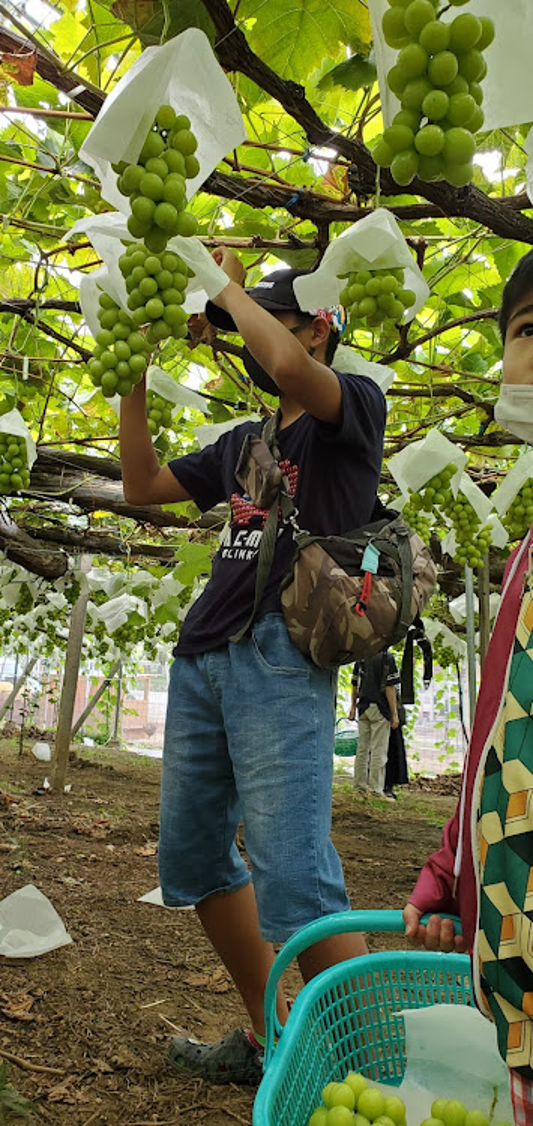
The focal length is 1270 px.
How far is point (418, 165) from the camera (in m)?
1.394
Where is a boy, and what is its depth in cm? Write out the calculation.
Location: (258, 677)
Edge pixels: (234, 1080), (277, 275)
Size in the image = √((277 - 234)² + (1080 - 275)²) = 806 px
Physical size ≈ 150.4 cm
Depth = focal length × physical size / size in the image = 1270 × 150.4 / 806 = 237.0 cm
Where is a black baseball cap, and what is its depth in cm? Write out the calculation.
Location: (263, 296)
Edge pixels: (210, 322), (308, 272)
Size in the image = √((308 - 210)² + (322 - 272)²) = 110 px
Physical size ≈ 20.1 cm
Depth = focal length × physical size / size in the image = 1270 × 20.1 / 110 = 232.1 cm
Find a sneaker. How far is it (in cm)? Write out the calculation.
Location: (218, 1059)
Edge pixels: (168, 1053), (261, 1063)
Size in the image = √((261 - 168)² + (1063 - 1053)²) = 94 px
Physical size ≈ 20.3 cm
Depth = focal length × physical size / size in the image = 1270 × 20.3 / 94 = 274.3 cm
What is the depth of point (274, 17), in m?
2.008
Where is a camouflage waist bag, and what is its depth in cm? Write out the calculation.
Location: (340, 572)
Edge pixels: (240, 458), (397, 638)
Size in the image = √((397 - 240)² + (638 - 458)²) = 239 px
Physical size ≈ 43.4 cm
Depth = focal length × physical size / size in the image = 1270 × 43.4 / 239 = 230.6 cm
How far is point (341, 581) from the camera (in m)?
2.270
